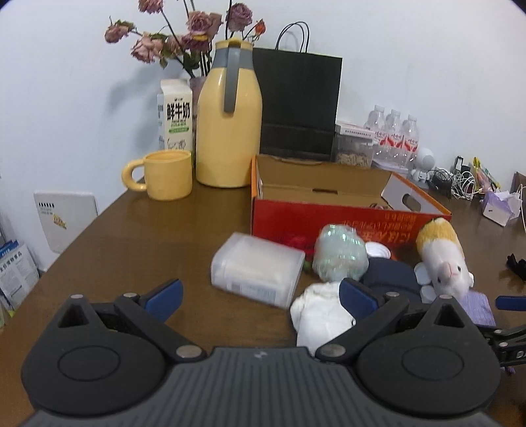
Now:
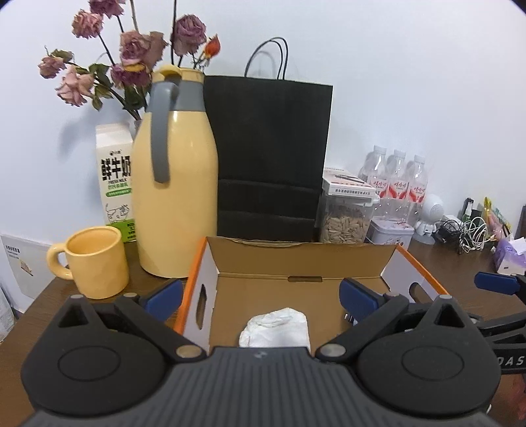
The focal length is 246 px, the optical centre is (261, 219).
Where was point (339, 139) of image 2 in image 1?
[347, 99]
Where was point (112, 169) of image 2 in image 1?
[175, 112]
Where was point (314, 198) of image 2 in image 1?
[329, 139]
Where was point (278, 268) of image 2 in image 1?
[305, 181]
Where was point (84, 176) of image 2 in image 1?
[132, 128]
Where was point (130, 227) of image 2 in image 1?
hidden
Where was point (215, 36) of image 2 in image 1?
[261, 20]
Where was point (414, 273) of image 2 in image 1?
[405, 188]
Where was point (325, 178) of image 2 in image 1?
[337, 124]
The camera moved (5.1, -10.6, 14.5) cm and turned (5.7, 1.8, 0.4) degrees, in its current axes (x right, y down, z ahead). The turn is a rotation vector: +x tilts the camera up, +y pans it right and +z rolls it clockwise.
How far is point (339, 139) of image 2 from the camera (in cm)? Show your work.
In image 1: (347, 99)
Lens distortion: too large to triangulate
Depth by eye ≈ 53.7 cm
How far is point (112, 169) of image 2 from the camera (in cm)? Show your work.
In image 1: (175, 112)
Lens distortion: too large to triangulate
Depth by eye ≈ 37.7 cm
